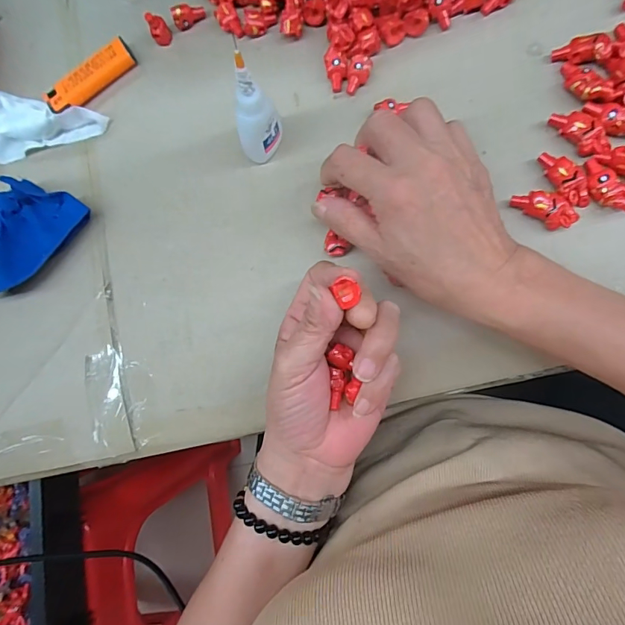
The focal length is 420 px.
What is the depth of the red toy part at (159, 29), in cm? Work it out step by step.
Endpoints: (147, 11), (169, 45)
Physical size ≈ 3.2 cm
Apparent size = √((169 − 147)² + (45 − 11)²) = 40 px
Depth = focal length × physical size ÷ apparent size = 420 × 3.2 ÷ 40 = 33.6 cm
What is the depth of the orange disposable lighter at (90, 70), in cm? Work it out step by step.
Endpoints: (50, 108), (129, 48)
Physical size ≈ 8.0 cm
Apparent size = √((129 − 50)² + (108 − 48)²) = 99 px
Depth = focal length × physical size ÷ apparent size = 420 × 8.0 ÷ 99 = 33.9 cm
